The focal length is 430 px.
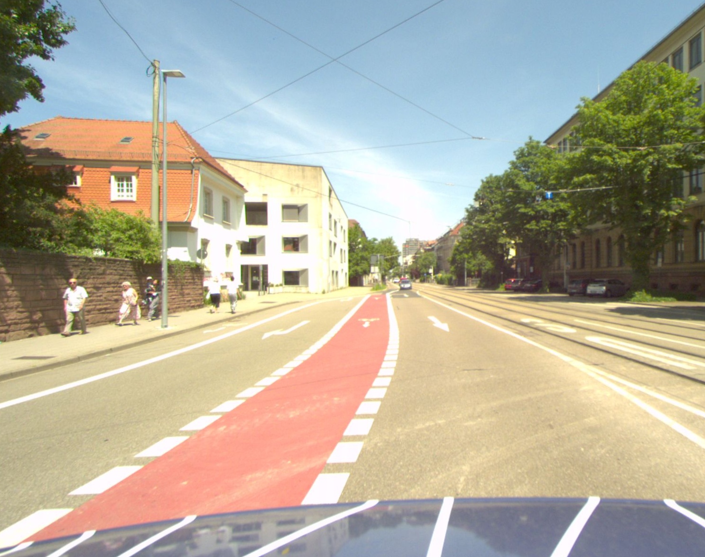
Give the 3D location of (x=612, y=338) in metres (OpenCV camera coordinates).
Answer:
(7.02, 1.63, 10.29)

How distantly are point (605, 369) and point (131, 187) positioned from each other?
84.7ft

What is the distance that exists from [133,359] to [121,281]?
742 cm

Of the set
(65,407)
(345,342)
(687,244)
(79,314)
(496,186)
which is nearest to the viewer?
(65,407)

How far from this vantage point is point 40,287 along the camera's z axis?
14.4 metres

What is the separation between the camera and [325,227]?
1945 inches

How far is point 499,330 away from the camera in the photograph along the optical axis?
1302 centimetres

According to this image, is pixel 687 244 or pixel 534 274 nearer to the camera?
pixel 687 244

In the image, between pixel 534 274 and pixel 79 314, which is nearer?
pixel 79 314

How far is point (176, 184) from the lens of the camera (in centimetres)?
2638

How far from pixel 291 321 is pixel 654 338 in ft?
44.8

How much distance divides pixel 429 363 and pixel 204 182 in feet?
74.8

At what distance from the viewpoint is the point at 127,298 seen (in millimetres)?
16728

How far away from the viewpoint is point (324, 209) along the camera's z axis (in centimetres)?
4881

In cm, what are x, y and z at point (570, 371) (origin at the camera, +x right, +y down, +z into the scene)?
(397, 168, 707)

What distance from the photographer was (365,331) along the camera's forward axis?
1419 cm

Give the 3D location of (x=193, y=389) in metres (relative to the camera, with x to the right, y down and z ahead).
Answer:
(-2.48, 1.85, 7.98)

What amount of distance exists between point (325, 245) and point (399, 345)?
126ft

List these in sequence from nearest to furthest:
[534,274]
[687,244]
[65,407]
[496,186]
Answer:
1. [65,407]
2. [687,244]
3. [496,186]
4. [534,274]

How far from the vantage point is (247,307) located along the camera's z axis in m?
26.8

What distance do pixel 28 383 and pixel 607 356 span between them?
37.1 feet

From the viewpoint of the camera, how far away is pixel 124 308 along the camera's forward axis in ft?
55.0

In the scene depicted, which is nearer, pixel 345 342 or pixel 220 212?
pixel 345 342
